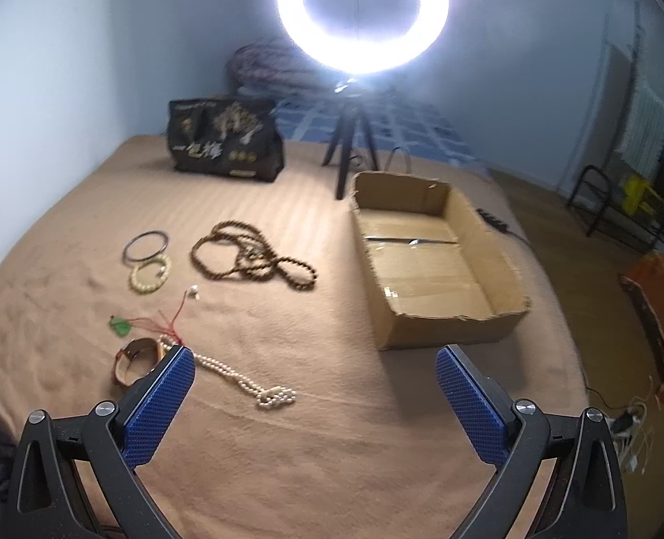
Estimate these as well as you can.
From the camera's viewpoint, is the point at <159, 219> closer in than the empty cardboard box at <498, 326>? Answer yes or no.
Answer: No
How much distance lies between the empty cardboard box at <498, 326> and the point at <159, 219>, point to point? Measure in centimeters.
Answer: 47.4
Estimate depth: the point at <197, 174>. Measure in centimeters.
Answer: 49.1
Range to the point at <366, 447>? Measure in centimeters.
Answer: 20.5
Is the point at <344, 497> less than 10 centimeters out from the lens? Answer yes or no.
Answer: No
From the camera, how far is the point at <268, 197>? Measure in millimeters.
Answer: 448
